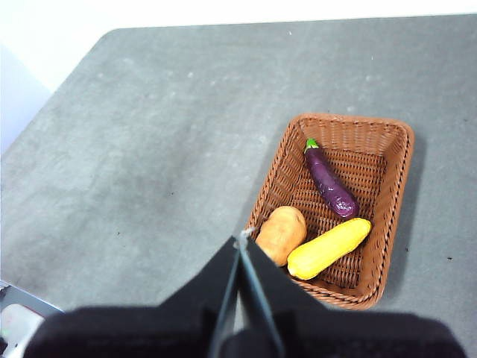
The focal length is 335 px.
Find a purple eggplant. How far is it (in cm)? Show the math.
Location: (331, 183)
Edge pixels: (317, 187), (335, 175)
Size in pixels = √((335 - 317)² + (187 - 175)²) = 22 px
Real size ≈ 3.2 cm
Distance = focal length × real size / size in pixels = 335 × 3.2 / 22 = 48.7 cm
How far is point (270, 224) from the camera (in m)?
0.464
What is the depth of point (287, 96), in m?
0.689
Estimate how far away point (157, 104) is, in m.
0.791
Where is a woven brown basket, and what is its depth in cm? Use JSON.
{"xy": [395, 163], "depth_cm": 49.2}
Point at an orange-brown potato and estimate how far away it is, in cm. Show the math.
Location: (282, 232)
Edge pixels: (266, 221), (298, 245)
Size in pixels = √((298 - 266)² + (245 - 221)²) = 40 px
Real size ≈ 5.4 cm
Distance = focal length × real size / size in pixels = 335 × 5.4 / 40 = 45.2 cm
